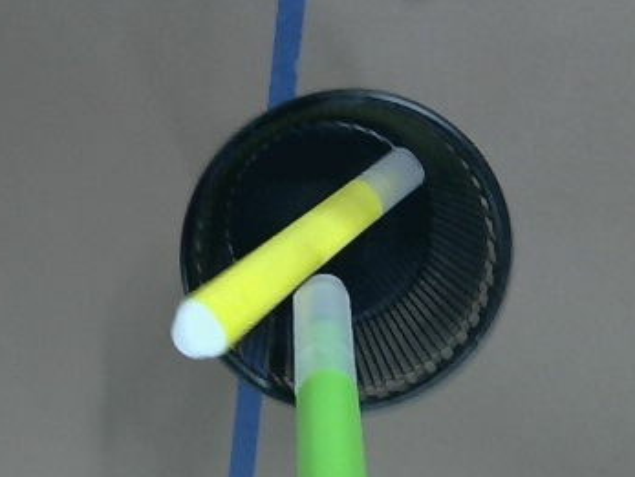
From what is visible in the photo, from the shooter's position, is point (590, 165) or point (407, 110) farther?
point (590, 165)

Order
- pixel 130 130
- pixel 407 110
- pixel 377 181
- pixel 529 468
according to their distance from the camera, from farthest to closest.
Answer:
pixel 529 468 > pixel 130 130 > pixel 377 181 > pixel 407 110

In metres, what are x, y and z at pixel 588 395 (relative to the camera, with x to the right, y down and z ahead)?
(0.106, 0.062, 0.335)

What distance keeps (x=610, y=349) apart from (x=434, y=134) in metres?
0.15

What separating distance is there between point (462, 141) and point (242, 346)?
0.09 meters

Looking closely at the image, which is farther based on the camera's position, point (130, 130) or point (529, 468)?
point (529, 468)

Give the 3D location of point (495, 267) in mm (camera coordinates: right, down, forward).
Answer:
(49, 8, 235)

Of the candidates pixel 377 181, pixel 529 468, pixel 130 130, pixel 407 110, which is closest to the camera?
pixel 407 110

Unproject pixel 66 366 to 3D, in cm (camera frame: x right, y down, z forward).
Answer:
(-9.9, 5.0, 32.6)

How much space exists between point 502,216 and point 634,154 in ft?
0.40

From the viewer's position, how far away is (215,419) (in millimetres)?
331

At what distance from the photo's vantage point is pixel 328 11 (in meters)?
0.32

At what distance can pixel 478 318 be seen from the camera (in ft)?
0.78

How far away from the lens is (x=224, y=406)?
13.00 inches

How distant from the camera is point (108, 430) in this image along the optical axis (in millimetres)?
330

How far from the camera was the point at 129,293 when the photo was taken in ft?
1.06

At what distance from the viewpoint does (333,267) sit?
32.3cm

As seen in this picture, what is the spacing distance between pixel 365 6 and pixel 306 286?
131 mm

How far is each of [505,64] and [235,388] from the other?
0.526 feet

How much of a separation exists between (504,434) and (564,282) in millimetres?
64

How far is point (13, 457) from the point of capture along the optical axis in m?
0.33

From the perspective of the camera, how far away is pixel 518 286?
0.33m

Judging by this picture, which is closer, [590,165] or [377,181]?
[377,181]
